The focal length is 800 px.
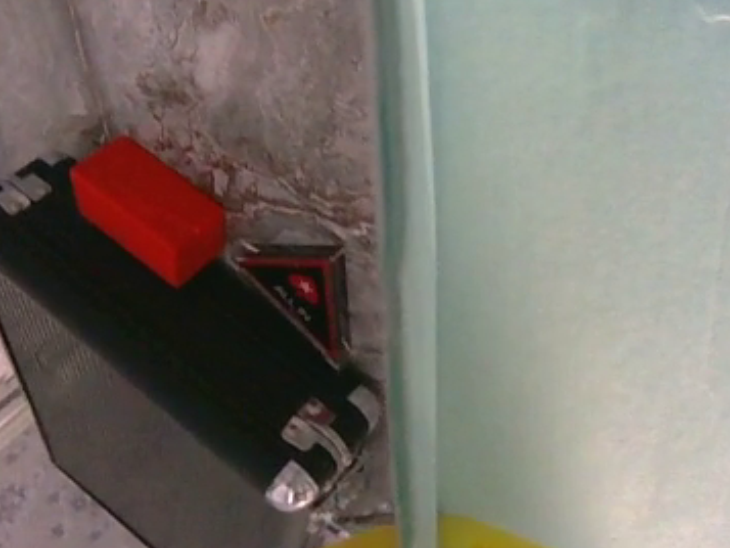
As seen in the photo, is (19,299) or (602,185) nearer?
(602,185)

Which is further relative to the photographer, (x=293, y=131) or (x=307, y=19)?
(x=293, y=131)

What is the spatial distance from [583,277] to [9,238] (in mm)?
295

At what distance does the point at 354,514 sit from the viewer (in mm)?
414

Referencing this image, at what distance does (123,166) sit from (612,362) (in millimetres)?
255

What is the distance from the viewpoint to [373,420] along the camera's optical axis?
343 millimetres

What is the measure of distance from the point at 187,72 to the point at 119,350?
0.394ft

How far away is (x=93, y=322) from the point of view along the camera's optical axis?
0.342 meters

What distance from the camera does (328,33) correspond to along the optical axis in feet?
0.768

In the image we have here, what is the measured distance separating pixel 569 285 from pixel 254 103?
0.174 meters

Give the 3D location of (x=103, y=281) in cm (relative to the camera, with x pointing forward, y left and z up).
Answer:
(34.9, 11.1, -0.3)

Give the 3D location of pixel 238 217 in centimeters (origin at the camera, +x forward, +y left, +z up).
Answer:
(33.6, 5.2, 2.4)

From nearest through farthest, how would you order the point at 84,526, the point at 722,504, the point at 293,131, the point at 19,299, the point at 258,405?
the point at 722,504
the point at 293,131
the point at 258,405
the point at 19,299
the point at 84,526

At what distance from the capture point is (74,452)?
0.513 m

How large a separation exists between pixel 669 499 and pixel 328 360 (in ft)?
0.687

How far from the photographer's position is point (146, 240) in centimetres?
33.5

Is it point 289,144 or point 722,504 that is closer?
point 722,504

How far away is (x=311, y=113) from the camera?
26.2 centimetres

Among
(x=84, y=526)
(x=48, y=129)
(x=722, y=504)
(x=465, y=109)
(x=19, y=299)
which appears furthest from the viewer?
(x=84, y=526)

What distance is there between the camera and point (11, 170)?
46.6cm

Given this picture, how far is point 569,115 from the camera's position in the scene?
0.124m

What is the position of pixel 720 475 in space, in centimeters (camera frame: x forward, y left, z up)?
(15.4, -7.1, -4.0)

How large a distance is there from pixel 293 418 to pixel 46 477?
1.885ft
